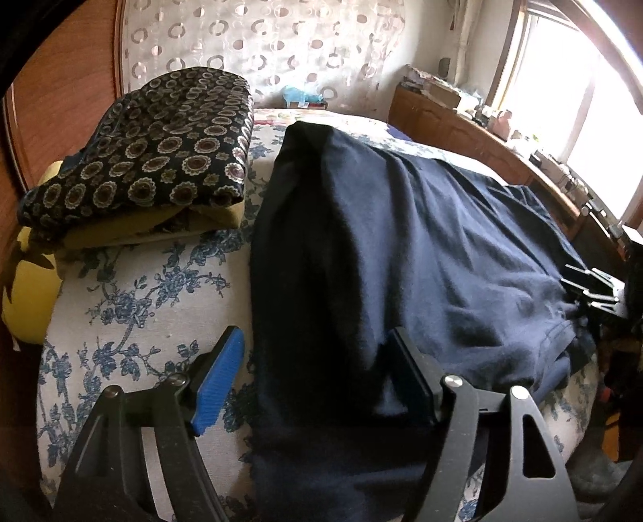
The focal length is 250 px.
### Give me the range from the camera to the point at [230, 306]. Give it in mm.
130 mm, roughly.

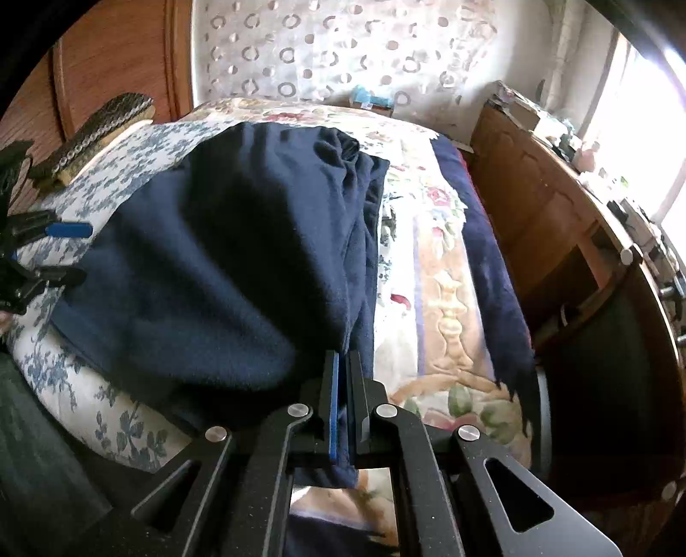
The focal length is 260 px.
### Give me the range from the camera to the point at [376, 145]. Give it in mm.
1023 mm, roughly.

